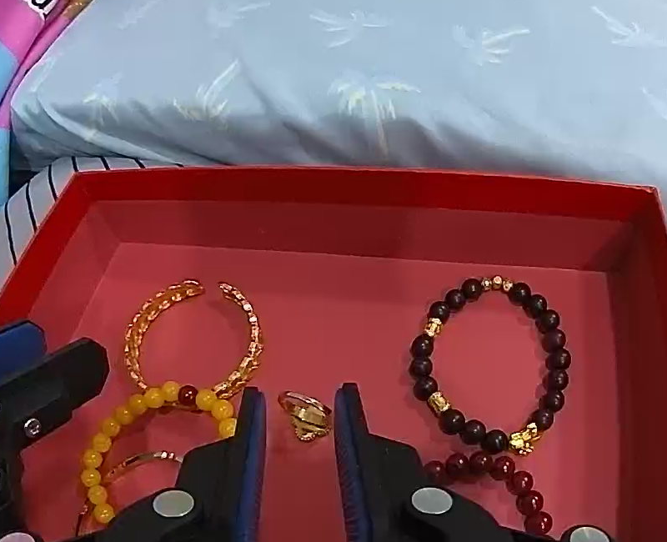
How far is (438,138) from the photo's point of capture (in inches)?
8.31

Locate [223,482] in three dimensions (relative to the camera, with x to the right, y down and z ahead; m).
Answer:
(-0.019, 0.038, 0.086)

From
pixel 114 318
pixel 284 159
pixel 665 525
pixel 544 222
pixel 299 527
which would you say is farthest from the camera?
pixel 284 159

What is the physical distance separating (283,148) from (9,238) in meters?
0.177

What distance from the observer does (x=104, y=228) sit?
230 mm

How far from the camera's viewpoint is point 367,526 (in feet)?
0.252

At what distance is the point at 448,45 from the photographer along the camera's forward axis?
245mm

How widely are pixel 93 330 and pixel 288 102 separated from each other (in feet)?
0.453

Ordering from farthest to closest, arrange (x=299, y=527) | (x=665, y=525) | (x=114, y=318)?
(x=114, y=318), (x=299, y=527), (x=665, y=525)

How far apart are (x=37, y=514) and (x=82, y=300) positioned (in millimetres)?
100

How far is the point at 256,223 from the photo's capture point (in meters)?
0.211

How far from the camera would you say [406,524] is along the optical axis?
0.075 metres

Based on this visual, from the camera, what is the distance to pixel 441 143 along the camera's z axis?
211mm

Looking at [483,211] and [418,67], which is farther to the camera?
[418,67]

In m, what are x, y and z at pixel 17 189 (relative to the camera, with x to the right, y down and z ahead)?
(-0.234, -0.062, 0.330)

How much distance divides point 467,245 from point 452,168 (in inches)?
1.50

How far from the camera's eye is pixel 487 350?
180mm

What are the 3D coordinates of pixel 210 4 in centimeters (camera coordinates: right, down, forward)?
(-8.2, -18.5, 31.6)

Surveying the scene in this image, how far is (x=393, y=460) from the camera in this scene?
92 mm

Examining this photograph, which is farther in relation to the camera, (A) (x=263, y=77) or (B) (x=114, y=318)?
(A) (x=263, y=77)

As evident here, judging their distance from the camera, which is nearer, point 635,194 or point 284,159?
point 635,194

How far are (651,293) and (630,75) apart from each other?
132 millimetres
